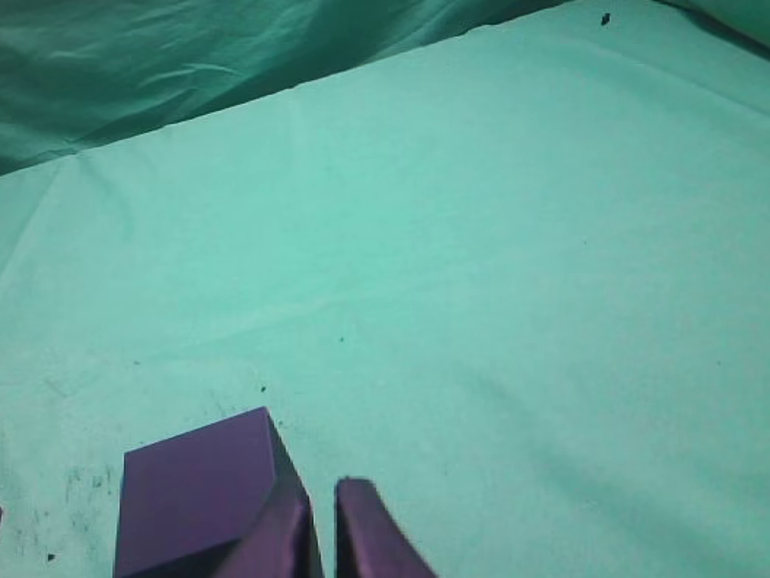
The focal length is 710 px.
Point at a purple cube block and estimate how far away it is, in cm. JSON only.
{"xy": [200, 501], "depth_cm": 22.2}
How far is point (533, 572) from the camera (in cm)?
23.0
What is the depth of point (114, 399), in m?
0.368
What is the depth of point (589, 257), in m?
0.345
